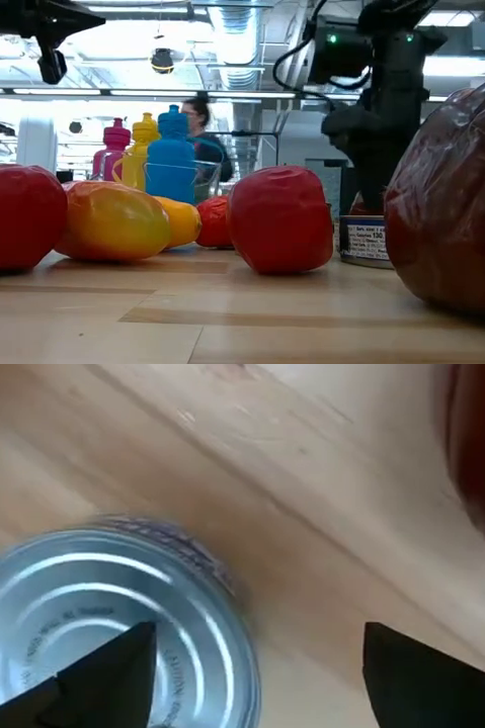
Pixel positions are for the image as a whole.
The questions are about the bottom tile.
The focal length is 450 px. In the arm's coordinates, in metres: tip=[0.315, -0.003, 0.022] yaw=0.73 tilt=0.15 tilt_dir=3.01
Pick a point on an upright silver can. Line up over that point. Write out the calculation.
Upright silver can: pixel (23, 636)
Going straight down, the gripper lands at: (260, 598)
Gap right in the image ≈ -0.063 m
Gap up in the image ≈ -0.003 m
Image right, in the arm's axes = (cos(yaw), sin(yaw)) = (cos(0.73), sin(0.73)) = (0.745, 0.667)
Image up, in the arm's axes = (-sin(yaw), cos(yaw)) = (-0.667, 0.745)
Move = gap right × image right + gap up × image up = -0.063 × (0.745, 0.667) + (-0.003) × (-0.667, 0.745) = (-0.045, -0.044) m
Target = tip + move = (0.315, -0.003) + (-0.045, -0.044) = (0.270, -0.047) m
Length of the move = √((-0.045)² + (-0.044)²) = 0.063 m
Lined up to begin with (within 0.02 m)? 0.063 ≥ 0.02, so no
